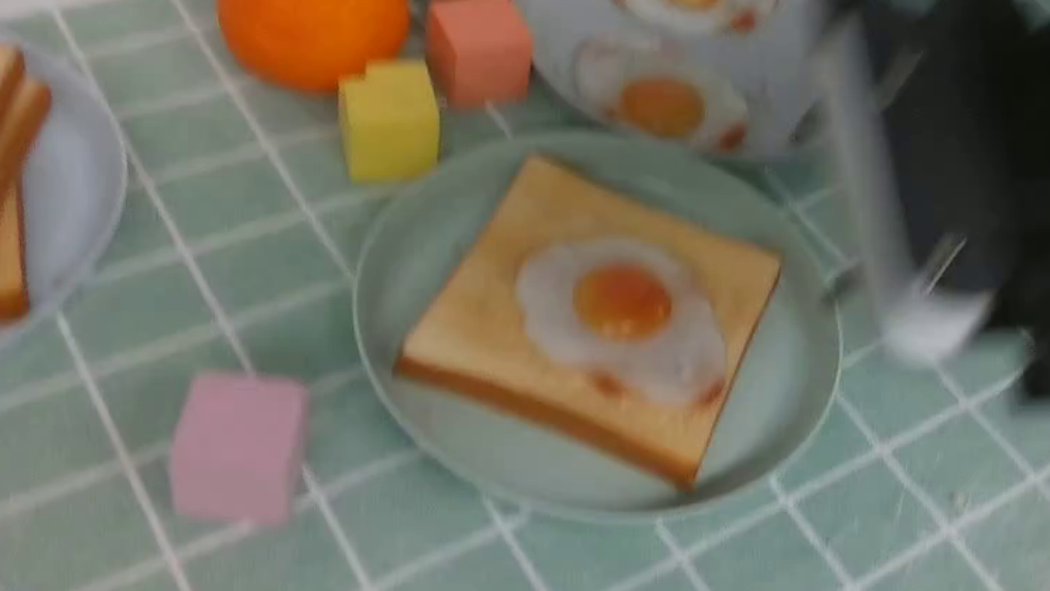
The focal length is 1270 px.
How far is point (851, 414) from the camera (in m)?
0.512
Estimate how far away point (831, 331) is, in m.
0.518
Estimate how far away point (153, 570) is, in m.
0.401
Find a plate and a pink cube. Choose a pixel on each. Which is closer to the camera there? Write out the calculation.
Plate: at (537, 468), depth ≈ 45.0 cm
Pink cube: at (242, 426), depth ≈ 40.2 cm
Comparison: 40.2 < 45.0
Closer: pink cube
